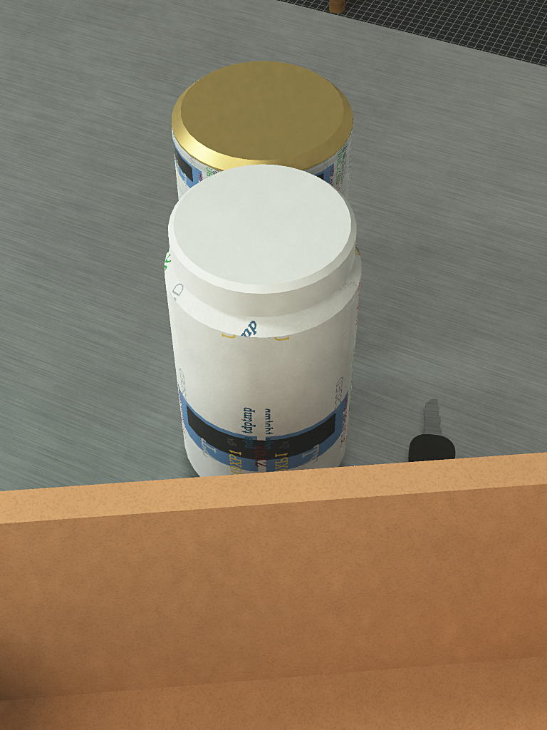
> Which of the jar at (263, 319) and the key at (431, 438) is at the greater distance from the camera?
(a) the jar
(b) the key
b
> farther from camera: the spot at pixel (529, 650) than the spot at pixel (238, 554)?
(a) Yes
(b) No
a
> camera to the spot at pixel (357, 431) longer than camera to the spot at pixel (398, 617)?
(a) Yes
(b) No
a
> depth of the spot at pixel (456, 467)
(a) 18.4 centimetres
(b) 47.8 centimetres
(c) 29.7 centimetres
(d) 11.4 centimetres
c
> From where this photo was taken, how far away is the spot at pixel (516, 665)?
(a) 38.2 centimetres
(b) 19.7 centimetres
a
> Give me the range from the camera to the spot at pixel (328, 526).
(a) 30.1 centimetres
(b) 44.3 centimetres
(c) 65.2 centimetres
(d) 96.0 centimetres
a
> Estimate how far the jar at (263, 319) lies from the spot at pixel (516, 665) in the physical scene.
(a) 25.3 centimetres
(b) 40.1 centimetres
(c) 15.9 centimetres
c
